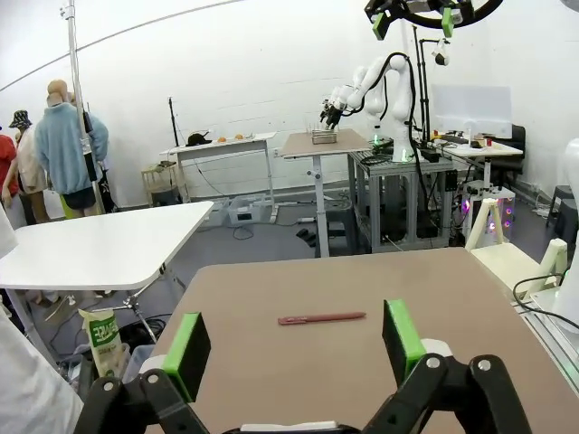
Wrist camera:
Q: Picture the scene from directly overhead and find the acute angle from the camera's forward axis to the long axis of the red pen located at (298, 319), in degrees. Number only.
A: 86
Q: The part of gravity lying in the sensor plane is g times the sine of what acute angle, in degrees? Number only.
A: 69
